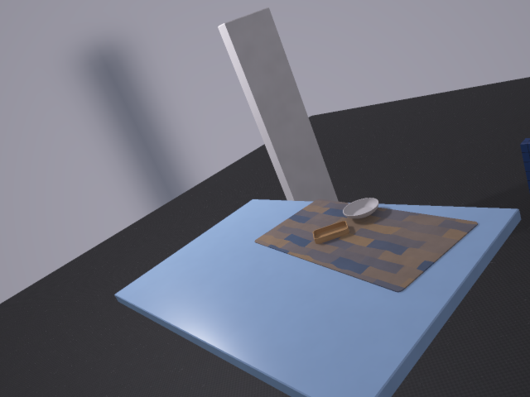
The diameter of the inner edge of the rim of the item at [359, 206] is 8.8 centimeters.
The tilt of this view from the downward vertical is 71°.
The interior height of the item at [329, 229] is 1.2 centimeters.
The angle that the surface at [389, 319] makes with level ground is 0°.
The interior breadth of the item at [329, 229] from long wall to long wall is 4.7 centimeters.
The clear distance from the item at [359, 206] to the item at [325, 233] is 1.3 centimeters.
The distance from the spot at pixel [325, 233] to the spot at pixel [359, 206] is 12.8 centimeters.
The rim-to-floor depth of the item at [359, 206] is 1.7 centimeters.
